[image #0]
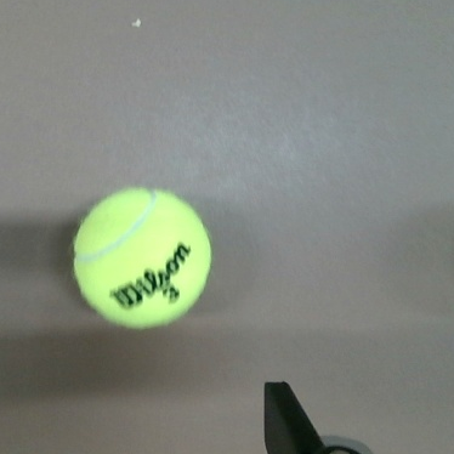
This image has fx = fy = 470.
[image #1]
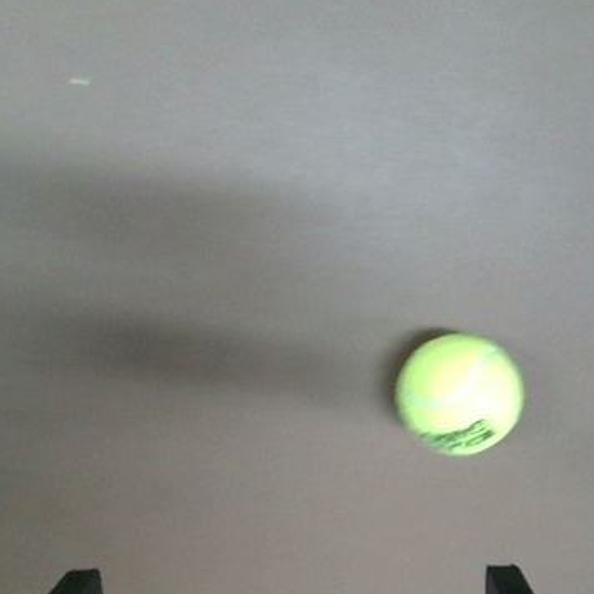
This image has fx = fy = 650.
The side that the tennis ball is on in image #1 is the right.
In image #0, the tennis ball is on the left.
